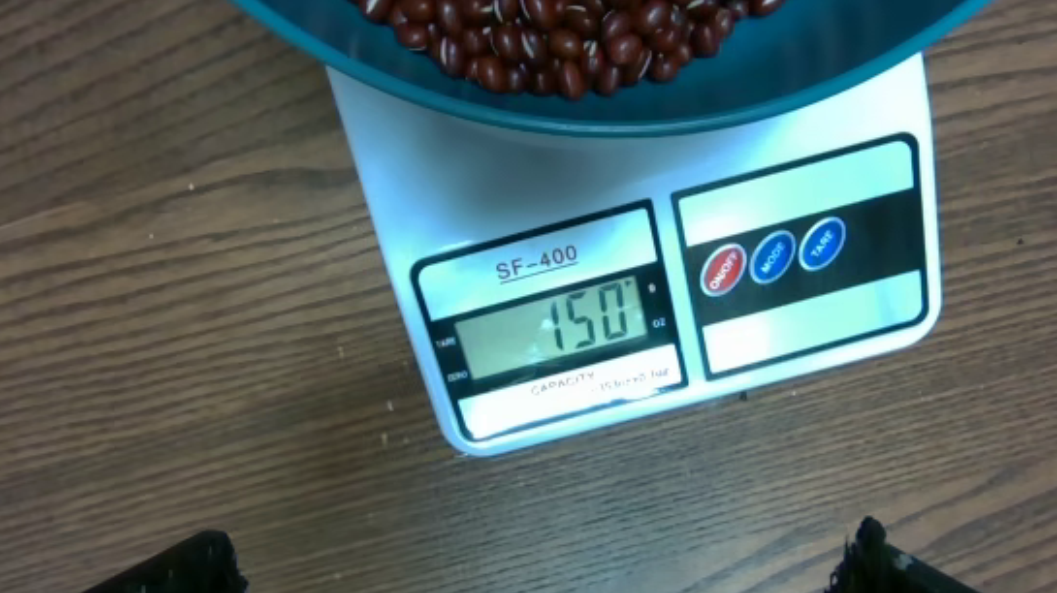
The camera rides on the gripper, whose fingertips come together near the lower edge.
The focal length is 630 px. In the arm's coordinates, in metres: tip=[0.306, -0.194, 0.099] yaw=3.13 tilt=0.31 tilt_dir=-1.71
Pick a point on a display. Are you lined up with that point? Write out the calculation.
Display: pixel (549, 332)
Going straight down, the gripper lands at: (536, 413)
Offset right in the picture ~ 0.004 m
Offset up in the picture ~ 0.024 m
Picture right, in the arm's axes = (cos(yaw), sin(yaw)) = (cos(3.13), sin(3.13)) = (-1.000, 0.012)
Picture up, in the arm's axes = (-sin(yaw), cos(yaw)) = (-0.012, -1.000)
Move = offset right * picture right + offset up * picture up = 0.004 * (-1.000, 0.012) + 0.024 * (-0.012, -1.000) = (-0.004, -0.024) m
Goal = tip + move = (0.306, -0.194) + (-0.004, -0.024) = (0.302, -0.218) m
Distance to move = sqrt((-0.004)**2 + (-0.024)**2) = 0.024 m
Lined up (within 0.02 m)? 0.024 >= 0.02, so no
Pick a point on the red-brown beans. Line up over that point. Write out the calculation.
Red-brown beans: pixel (549, 26)
Going straight down, the gripper lands at: (536, 413)
Offset right in the picture ~ 0.002 m
Offset up in the picture ~ 0.093 m
Picture right, in the arm's axes = (cos(yaw), sin(yaw)) = (cos(3.13), sin(3.13)) = (-1.000, 0.012)
Picture up, in the arm's axes = (-sin(yaw), cos(yaw)) = (-0.012, -1.000)
Move = offset right * picture right + offset up * picture up = 0.002 * (-1.000, 0.012) + 0.093 * (-0.012, -1.000) = (-0.003, -0.093) m
Goal = tip + move = (0.306, -0.194) + (-0.003, -0.093) = (0.303, -0.287) m
Distance to move = sqrt((-0.003)**2 + (-0.093)**2) = 0.093 m
Lined up already (within 0.02 m)? 0.093 >= 0.02, so no
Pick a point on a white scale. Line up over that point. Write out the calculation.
White scale: pixel (801, 334)
Going straight down, the gripper lands at: (536, 413)
Offset right in the picture ~ 0.078 m
Offset up in the picture ~ 0.024 m
Picture right, in the arm's axes = (cos(yaw), sin(yaw)) = (cos(3.13), sin(3.13)) = (-1.000, 0.012)
Picture up, in the arm's axes = (-sin(yaw), cos(yaw)) = (-0.012, -1.000)
Move = offset right * picture right + offset up * picture up = 0.078 * (-1.000, 0.012) + 0.024 * (-0.012, -1.000) = (-0.078, -0.023) m
Goal = tip + move = (0.306, -0.194) + (-0.078, -0.023) = (0.228, -0.217) m
Distance to move = sqrt((-0.078)**2 + (-0.023)**2) = 0.081 m
Lined up already (within 0.02 m)? 0.081 >= 0.02, so no
